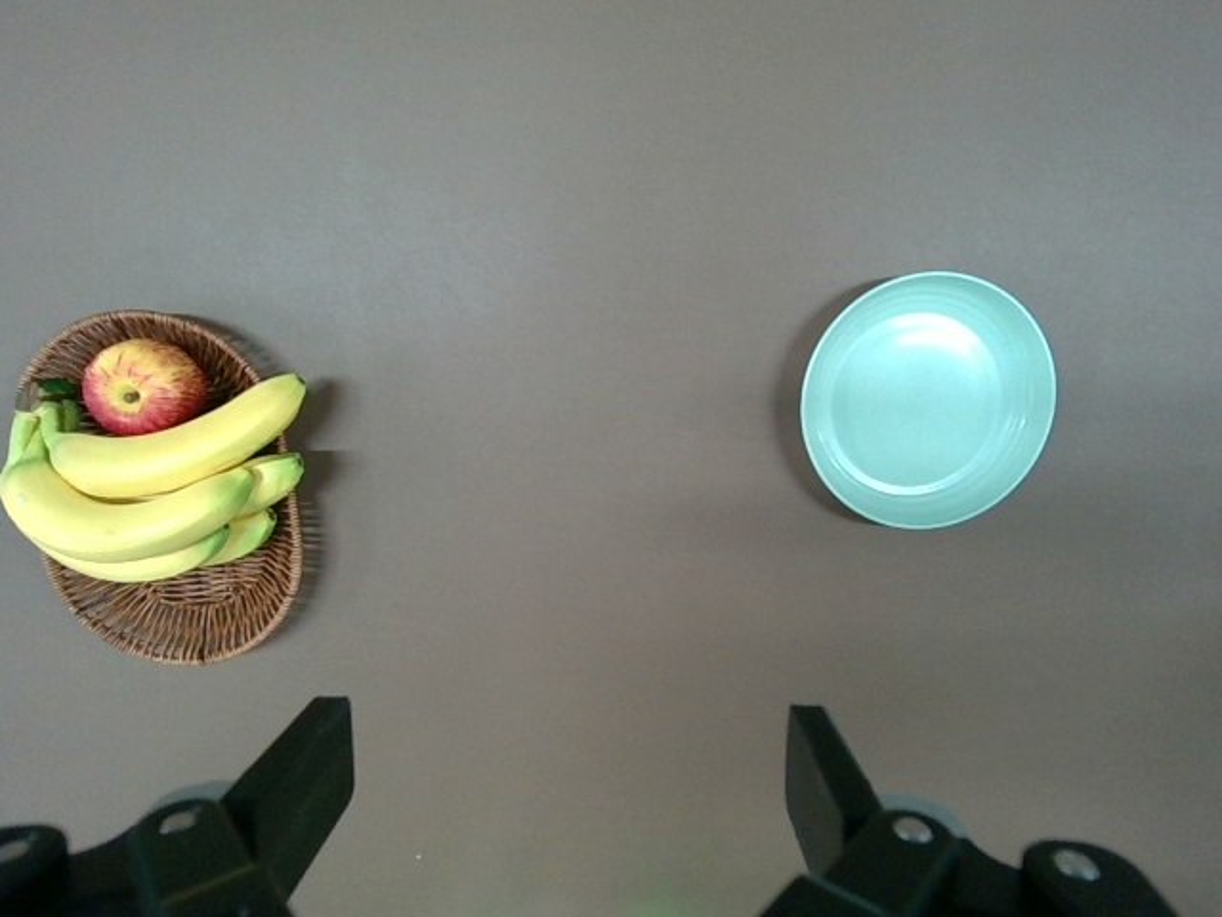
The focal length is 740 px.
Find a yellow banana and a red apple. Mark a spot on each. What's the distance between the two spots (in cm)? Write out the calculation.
Yellow banana: pixel (167, 459), depth: about 50.2 cm
Red apple: pixel (142, 386), depth: about 51.0 cm
Gap across the image: about 5.5 cm
Depth gap = 51.0 - 50.2 = 0.8 cm
Total distance = sqrt(gap across the image^2 + depth gap^2) = sqrt(5.5^2 + 0.8^2) = 5.6 cm
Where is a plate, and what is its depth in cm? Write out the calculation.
Position in the image: (930, 377)
Opposite edges: (927, 272), (927, 528)
Size in pixels = 528 - 272 = 256 px
True size: about 19.8 cm
Distance = focal length * true size / size in pixels = 740 * 19.8 / 256 = 57.2 cm
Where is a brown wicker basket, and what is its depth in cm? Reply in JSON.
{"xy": [205, 616], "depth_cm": 60.3}
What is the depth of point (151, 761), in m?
0.644
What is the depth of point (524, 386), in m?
0.584
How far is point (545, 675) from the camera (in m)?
0.633
